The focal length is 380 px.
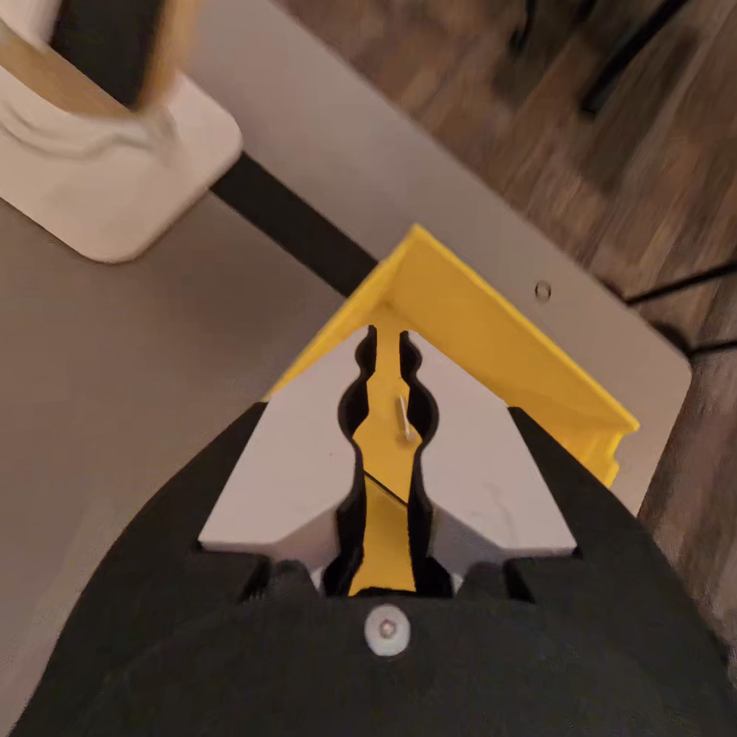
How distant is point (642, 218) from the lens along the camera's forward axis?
4.413 ft

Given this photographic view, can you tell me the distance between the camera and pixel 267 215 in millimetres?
333

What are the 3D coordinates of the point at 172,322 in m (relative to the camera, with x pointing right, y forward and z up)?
(-0.152, 0.305, 0.036)

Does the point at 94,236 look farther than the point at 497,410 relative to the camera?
Yes

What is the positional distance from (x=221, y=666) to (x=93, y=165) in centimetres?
37.7

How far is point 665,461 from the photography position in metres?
1.23

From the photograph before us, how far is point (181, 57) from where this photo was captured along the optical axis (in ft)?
0.47

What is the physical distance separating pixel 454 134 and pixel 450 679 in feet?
4.75

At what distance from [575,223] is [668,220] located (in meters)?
0.43

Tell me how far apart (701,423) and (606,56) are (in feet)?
4.67

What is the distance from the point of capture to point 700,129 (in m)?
1.47

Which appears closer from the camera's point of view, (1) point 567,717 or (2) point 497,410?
(1) point 567,717

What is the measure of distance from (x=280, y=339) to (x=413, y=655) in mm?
291

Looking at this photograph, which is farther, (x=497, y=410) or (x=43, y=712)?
(x=497, y=410)

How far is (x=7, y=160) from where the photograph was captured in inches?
11.55

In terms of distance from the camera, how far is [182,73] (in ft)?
1.10

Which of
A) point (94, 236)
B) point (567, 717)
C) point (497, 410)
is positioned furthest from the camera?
point (94, 236)

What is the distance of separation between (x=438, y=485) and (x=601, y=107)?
1.84 m

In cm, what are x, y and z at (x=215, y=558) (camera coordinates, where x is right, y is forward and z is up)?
(-2.5, 6.3, -3.1)

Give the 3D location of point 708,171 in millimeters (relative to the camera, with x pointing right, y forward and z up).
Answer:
(1365, 1451, 788)

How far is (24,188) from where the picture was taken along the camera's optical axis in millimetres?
293

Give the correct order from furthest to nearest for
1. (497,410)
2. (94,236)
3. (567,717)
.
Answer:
(94,236), (497,410), (567,717)

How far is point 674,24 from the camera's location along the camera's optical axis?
1521 millimetres
